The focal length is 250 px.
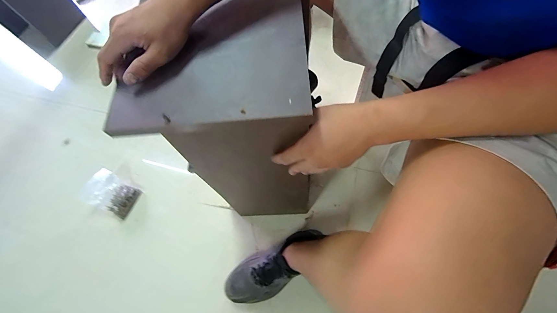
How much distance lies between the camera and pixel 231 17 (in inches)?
15.27

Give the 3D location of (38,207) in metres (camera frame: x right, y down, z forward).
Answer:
(-0.759, 0.162, 0.799)

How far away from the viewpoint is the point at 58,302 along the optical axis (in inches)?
28.53

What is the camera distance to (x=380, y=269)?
0.781ft

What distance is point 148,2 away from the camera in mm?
317

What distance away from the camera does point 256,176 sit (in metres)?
0.587

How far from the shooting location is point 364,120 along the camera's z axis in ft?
0.979

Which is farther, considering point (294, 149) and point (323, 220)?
point (323, 220)

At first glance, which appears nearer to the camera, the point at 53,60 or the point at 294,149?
the point at 294,149

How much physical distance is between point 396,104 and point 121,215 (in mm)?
831

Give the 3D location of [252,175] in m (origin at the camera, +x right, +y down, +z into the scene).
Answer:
(-0.060, 0.045, 0.588)

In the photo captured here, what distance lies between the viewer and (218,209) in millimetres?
823

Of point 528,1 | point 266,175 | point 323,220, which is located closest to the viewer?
point 528,1

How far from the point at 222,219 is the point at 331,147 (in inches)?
23.39

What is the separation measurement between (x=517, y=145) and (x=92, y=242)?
1013mm

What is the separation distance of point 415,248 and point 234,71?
0.289 metres

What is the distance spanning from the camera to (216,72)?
33.9 centimetres

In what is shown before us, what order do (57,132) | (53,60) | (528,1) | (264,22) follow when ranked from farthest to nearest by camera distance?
(53,60) → (57,132) → (264,22) → (528,1)

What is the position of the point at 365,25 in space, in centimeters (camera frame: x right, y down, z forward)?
(15.8, -24.0, 46.2)

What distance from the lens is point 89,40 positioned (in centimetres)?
111.7

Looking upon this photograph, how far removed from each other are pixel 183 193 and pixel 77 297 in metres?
0.403

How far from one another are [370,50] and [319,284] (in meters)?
0.442

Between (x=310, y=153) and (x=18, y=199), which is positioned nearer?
(x=310, y=153)
